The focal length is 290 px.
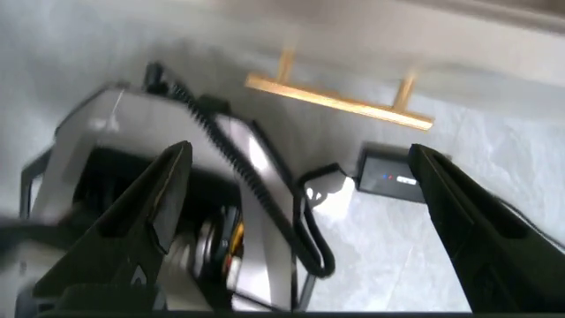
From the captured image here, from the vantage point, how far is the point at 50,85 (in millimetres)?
761

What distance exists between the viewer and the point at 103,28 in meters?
0.702

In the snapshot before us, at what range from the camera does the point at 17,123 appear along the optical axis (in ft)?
2.635

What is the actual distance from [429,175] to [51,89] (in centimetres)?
95.0

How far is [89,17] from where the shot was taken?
27.59 inches

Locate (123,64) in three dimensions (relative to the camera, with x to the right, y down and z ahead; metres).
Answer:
(-0.386, -0.228, 0.708)

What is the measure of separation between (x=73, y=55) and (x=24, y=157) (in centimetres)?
35.0

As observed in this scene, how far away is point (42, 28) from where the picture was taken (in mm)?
724

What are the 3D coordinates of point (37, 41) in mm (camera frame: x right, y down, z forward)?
(-618, -293, 735)

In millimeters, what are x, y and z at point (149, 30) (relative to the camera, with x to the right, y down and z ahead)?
(-312, -302, 689)

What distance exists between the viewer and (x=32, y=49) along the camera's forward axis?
74.1cm

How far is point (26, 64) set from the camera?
0.753 metres

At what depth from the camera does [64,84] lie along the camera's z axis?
0.754 meters

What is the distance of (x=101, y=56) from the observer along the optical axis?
721 mm

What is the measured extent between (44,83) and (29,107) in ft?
0.289
